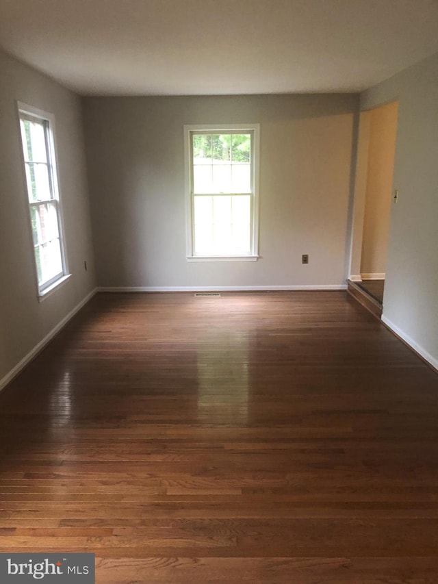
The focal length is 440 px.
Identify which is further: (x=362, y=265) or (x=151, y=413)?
(x=362, y=265)

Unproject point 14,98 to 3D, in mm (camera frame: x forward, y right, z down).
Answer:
(3525, -1624, -1540)

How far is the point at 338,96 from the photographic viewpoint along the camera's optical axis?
5.29 meters

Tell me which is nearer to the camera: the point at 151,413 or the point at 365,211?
the point at 151,413

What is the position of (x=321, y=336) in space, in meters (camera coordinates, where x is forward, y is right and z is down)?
(4.26, 0.99, 0.43)

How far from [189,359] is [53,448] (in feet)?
4.71

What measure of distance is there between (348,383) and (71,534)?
217 centimetres

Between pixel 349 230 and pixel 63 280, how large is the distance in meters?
3.52

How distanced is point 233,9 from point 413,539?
2793mm

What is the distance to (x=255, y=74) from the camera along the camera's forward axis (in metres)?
4.16

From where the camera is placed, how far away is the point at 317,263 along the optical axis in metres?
5.81

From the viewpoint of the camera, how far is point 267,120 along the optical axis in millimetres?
5355

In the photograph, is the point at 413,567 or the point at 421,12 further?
the point at 421,12

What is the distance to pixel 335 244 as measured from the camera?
5746 millimetres

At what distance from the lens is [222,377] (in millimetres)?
3438

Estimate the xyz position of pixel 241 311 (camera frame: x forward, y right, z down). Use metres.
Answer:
(5.04, 0.26, 0.23)

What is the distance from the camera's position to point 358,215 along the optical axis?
220 inches

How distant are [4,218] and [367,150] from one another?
418 cm

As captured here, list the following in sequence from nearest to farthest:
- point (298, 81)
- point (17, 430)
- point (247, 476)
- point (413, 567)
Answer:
point (413, 567) < point (247, 476) < point (17, 430) < point (298, 81)

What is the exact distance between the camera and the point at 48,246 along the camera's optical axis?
4371mm

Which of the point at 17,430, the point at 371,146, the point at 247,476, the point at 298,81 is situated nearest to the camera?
the point at 247,476

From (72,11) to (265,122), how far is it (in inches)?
127

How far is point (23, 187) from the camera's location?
3.68m
